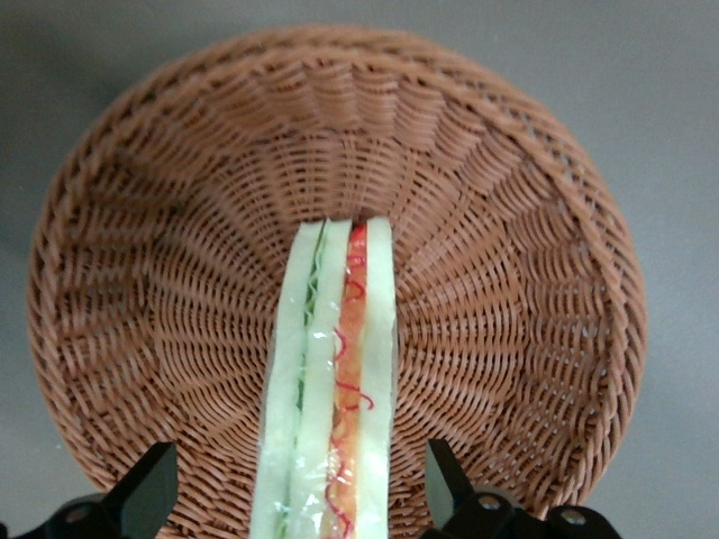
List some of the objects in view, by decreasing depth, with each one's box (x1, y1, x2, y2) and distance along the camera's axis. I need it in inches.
1. brown wicker basket: [28, 27, 646, 538], 9.5 in
2. wrapped sandwich: [251, 218, 397, 539], 6.3 in

